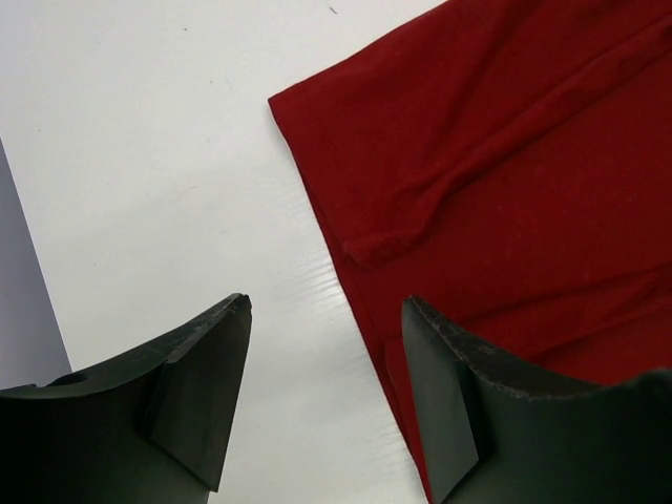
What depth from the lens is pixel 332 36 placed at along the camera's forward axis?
0.830 ft

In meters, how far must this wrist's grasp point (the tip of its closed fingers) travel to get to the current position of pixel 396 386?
0.103

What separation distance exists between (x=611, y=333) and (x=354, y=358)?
0.441 feet

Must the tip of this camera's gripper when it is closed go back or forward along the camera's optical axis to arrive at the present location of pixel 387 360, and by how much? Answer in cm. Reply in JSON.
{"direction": "forward", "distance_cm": 7.7}

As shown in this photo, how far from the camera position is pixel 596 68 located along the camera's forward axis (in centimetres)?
20.6

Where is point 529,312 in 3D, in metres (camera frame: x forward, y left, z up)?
(0.210, -0.098, -0.028)

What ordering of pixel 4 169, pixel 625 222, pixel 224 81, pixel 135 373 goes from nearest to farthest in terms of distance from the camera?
1. pixel 135 373
2. pixel 625 222
3. pixel 224 81
4. pixel 4 169

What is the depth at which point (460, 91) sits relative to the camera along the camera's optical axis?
0.223 m

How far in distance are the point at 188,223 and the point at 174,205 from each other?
17 millimetres

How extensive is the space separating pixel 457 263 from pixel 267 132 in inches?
5.63

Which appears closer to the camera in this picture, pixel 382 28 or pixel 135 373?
pixel 135 373

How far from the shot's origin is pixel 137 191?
287 mm

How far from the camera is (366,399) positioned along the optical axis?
24.0 cm

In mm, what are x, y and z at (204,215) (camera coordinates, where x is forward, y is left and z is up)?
(272, 89, 28)

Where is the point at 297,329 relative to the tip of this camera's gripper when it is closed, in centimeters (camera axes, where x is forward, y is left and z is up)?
(10.3, 1.9, -2.7)

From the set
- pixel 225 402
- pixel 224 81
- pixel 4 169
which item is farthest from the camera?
pixel 4 169

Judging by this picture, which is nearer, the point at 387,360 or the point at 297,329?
the point at 387,360

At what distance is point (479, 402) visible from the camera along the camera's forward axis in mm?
72

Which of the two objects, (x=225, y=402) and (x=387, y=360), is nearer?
(x=225, y=402)

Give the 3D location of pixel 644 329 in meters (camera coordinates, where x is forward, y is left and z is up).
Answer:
(0.199, -0.149, -0.035)

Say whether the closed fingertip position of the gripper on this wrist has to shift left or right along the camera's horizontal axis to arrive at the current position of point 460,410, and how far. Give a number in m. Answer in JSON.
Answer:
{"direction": "right", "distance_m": 0.030}

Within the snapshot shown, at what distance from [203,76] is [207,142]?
4.6cm

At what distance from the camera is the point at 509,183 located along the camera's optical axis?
222mm

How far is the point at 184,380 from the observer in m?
0.094

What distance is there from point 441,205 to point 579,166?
0.073 meters

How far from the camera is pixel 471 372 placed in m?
0.079

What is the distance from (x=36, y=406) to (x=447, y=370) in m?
0.075
